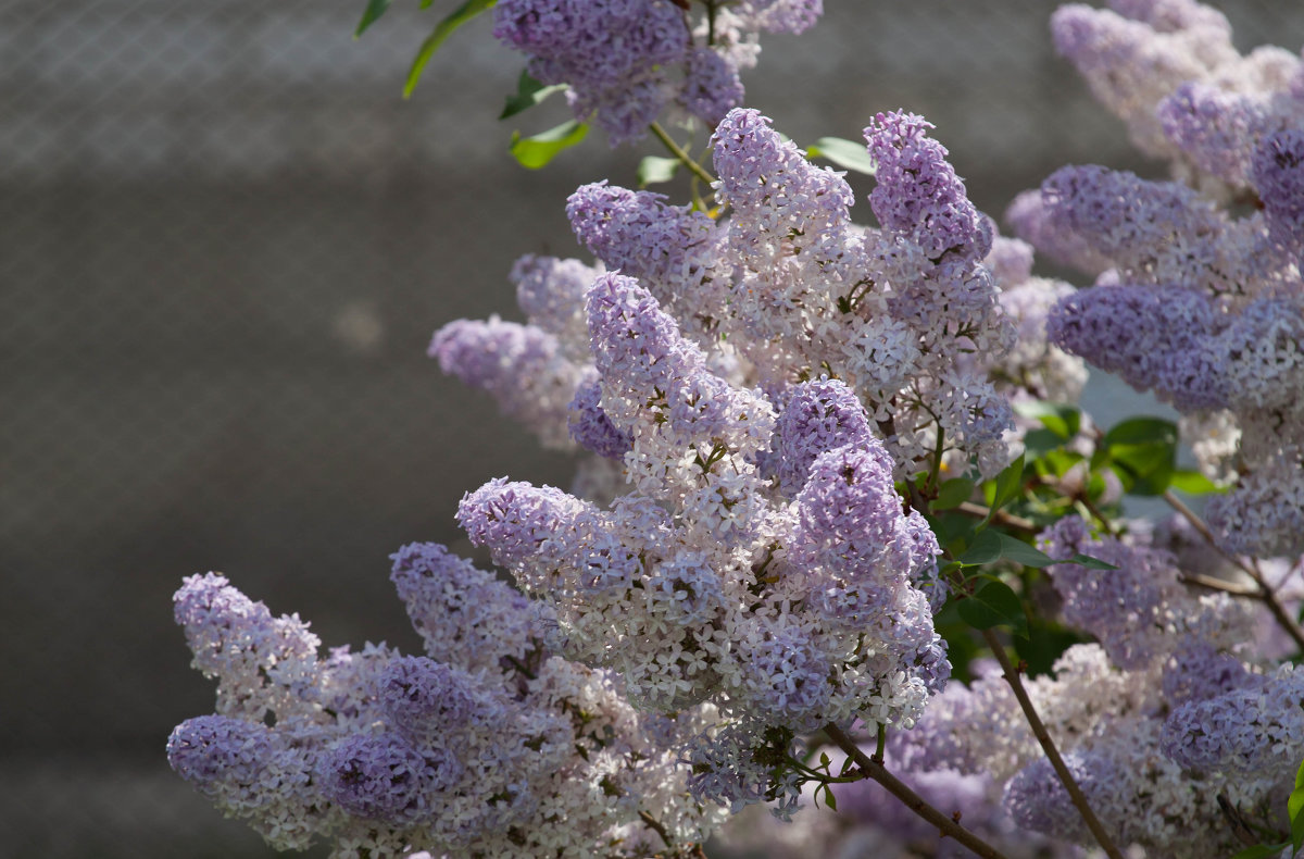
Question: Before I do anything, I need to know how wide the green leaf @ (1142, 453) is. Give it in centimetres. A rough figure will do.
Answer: 4 centimetres

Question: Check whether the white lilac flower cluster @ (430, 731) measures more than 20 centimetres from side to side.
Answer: no

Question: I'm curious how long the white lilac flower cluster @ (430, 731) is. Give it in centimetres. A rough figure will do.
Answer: 21 centimetres

